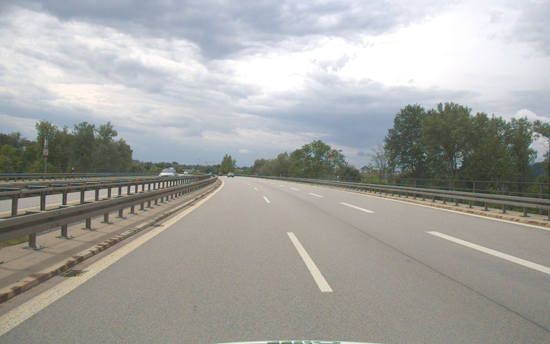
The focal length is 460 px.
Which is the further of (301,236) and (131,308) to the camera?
(301,236)

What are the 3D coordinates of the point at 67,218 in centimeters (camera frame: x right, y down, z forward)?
(-381, 85, 830)

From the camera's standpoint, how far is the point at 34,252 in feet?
24.9

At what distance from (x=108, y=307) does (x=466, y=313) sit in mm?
4001

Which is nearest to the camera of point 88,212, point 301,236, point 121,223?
point 88,212

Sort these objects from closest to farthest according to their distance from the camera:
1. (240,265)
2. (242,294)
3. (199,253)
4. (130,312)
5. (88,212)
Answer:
(130,312) → (242,294) → (240,265) → (199,253) → (88,212)

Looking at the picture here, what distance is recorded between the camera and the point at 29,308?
5.18m

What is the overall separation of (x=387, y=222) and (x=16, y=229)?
10.6m

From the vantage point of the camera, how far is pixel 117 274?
22.7ft

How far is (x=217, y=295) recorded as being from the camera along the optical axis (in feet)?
19.3

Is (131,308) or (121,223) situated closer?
(131,308)

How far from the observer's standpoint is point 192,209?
60.9ft

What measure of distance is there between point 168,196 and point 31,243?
12.7 meters

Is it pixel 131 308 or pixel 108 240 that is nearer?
pixel 131 308

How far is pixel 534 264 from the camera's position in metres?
7.87

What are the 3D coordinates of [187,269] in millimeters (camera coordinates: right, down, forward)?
(-1437, 1503, 7254)

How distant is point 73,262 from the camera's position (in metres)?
7.36

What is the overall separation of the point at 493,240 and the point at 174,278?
7598 mm

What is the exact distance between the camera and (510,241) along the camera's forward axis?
10523 mm

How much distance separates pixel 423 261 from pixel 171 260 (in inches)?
174

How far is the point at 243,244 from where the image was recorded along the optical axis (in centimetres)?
981

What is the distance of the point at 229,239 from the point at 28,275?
482cm

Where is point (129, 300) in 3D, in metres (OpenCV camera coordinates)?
(-1.75, 1.46, 5.42)
